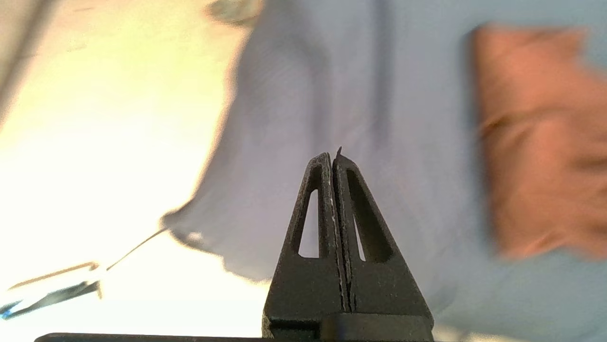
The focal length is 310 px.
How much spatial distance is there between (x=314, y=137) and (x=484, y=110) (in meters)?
0.212

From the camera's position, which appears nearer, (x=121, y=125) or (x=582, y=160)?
(x=582, y=160)

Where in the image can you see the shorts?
(540, 142)

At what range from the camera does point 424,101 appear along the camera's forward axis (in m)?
0.381

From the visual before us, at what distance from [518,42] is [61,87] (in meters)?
1.118

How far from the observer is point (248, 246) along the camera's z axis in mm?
351

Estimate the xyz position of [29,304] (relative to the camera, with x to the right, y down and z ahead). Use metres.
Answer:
(-0.753, 0.355, 0.833)

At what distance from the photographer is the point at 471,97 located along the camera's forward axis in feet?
1.268

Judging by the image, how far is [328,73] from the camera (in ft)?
1.183

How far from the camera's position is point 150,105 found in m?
0.942

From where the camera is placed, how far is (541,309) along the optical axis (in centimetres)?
38.6

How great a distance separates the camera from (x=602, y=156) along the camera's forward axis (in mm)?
387

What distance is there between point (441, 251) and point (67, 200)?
0.999 m

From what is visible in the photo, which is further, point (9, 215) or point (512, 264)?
point (9, 215)

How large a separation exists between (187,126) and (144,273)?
1.499ft

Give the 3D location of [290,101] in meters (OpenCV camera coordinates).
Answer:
(-0.015, -0.085, 0.355)

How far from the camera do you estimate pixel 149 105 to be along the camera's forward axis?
942 mm
